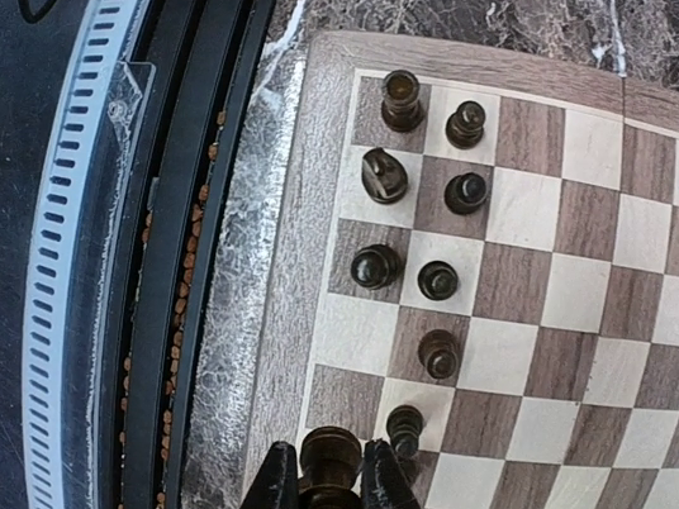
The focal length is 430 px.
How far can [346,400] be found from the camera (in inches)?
6.95

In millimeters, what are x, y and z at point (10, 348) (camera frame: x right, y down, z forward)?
(-216, 64, 225)

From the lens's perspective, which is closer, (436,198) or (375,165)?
(375,165)

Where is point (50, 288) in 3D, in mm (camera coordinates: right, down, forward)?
(-173, 21, 220)

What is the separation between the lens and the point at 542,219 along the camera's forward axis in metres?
0.16

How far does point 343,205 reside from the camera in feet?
0.57

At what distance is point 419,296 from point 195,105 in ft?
0.48

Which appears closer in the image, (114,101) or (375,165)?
(375,165)

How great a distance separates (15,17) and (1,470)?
1.117 feet

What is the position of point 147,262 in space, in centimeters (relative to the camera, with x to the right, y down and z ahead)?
(-10.1, 0.5, 21.4)

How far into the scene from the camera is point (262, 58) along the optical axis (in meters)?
0.20

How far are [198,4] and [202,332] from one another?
0.593ft

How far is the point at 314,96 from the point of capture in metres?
0.18

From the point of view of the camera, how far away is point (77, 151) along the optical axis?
0.21 m

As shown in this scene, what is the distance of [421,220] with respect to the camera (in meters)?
0.17

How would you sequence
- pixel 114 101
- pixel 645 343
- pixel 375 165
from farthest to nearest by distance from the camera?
1. pixel 114 101
2. pixel 645 343
3. pixel 375 165

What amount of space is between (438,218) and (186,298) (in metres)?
0.13

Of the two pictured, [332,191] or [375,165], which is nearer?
[375,165]

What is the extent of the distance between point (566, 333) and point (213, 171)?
0.591 ft

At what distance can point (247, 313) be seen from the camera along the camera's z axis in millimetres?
207

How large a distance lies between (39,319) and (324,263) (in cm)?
18.8

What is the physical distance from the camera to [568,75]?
159 mm

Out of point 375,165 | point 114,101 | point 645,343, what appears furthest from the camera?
point 114,101
